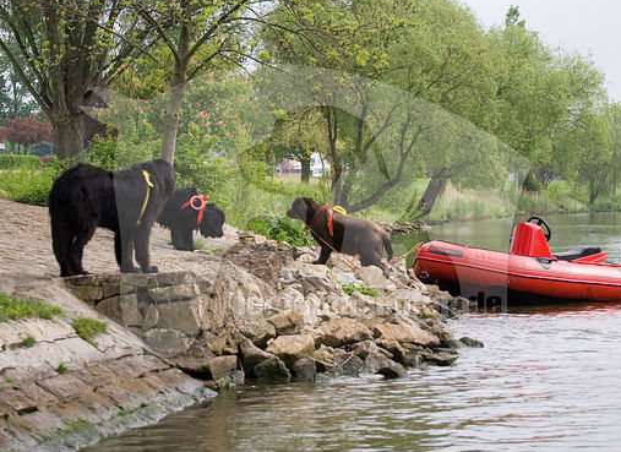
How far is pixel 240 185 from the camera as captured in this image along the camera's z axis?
14.4 metres

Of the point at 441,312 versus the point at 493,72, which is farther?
the point at 493,72

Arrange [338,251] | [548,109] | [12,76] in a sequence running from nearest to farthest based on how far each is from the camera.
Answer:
1. [338,251]
2. [548,109]
3. [12,76]

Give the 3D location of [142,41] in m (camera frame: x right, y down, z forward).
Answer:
(-3.28, -3.61, 17.61)

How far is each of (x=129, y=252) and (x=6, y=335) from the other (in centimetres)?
205

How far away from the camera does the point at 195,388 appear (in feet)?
26.2

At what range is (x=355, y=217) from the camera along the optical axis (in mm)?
14448

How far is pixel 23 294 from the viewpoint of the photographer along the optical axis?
7776 millimetres

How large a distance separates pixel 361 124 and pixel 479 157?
2901mm

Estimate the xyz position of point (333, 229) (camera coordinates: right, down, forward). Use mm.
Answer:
(353, 56, 13657)

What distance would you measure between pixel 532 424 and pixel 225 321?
3298 mm

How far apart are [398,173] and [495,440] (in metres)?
9.88

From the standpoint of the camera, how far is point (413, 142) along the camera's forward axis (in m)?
18.2

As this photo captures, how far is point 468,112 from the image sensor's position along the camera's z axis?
30.3 metres

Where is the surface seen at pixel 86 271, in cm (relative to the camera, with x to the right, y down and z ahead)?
(-215, 44, 864)

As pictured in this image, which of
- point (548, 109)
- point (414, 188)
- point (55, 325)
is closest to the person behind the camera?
point (55, 325)

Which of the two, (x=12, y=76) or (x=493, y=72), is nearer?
(x=493, y=72)

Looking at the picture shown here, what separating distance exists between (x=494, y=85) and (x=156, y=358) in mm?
24800

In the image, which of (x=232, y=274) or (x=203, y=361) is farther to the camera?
(x=232, y=274)

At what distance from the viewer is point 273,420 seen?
7.28 metres

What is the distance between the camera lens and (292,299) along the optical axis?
34.6 feet

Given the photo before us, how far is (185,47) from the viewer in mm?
14228

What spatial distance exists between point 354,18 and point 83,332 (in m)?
9.18
